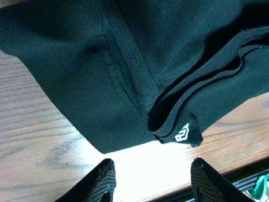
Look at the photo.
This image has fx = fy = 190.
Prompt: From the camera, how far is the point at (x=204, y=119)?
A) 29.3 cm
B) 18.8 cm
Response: B) 18.8 cm

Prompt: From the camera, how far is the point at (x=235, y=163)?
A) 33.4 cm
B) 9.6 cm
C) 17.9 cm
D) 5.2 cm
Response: A) 33.4 cm

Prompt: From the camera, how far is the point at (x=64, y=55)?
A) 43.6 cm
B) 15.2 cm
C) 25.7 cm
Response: B) 15.2 cm

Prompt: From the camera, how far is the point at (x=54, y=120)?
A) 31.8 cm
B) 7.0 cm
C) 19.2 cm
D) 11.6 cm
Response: C) 19.2 cm

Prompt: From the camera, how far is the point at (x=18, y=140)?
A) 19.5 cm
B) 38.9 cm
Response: A) 19.5 cm

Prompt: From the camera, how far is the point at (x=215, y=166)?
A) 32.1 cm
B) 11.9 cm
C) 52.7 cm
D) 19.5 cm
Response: A) 32.1 cm

